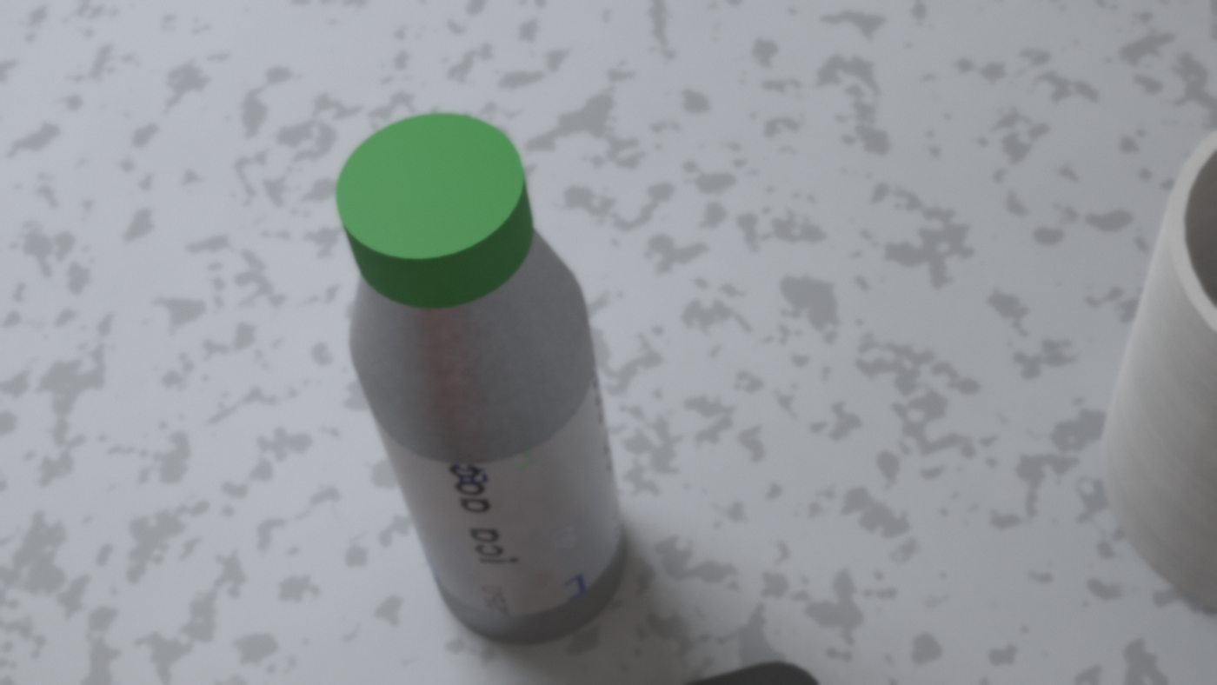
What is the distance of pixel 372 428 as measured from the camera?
15.35 inches

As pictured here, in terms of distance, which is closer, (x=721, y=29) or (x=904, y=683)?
(x=904, y=683)

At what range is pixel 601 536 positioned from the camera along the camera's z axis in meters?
0.34

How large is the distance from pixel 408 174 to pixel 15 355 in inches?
7.36

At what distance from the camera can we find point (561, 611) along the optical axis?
346mm

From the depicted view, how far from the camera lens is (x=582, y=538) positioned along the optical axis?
1.081 feet

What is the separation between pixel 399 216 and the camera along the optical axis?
0.857ft

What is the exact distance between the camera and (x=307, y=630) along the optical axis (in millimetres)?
362

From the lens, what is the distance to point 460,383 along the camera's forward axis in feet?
0.91

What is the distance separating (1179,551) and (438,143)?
175 millimetres

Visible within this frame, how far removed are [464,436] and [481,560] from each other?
1.80 inches

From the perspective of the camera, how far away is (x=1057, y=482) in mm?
366

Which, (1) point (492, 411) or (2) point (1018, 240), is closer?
(1) point (492, 411)

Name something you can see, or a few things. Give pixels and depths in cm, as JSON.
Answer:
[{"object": "bottle", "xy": [482, 379], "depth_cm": 27.8}]

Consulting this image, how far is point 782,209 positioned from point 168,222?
157mm

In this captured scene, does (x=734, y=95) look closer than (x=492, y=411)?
No

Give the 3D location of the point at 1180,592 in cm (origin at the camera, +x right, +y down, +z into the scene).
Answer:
(11.9, 5.2, 34.9)

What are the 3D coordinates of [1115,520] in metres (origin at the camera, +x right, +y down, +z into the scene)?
(0.108, 0.038, 0.359)
